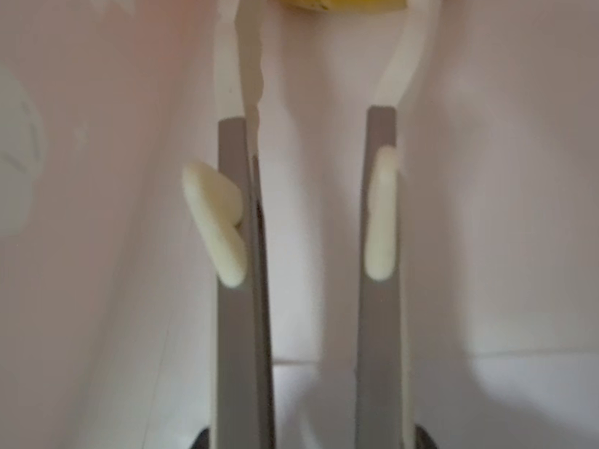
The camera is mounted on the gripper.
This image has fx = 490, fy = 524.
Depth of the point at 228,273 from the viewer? About 9.3 centimetres.
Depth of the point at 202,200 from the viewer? About 9.8 centimetres.
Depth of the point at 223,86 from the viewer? About 12.2 centimetres.
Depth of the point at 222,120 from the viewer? About 11.4 centimetres.
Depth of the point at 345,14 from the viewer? About 18.6 centimetres.
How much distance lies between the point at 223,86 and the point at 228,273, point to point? Straight line: 5.1 centimetres.
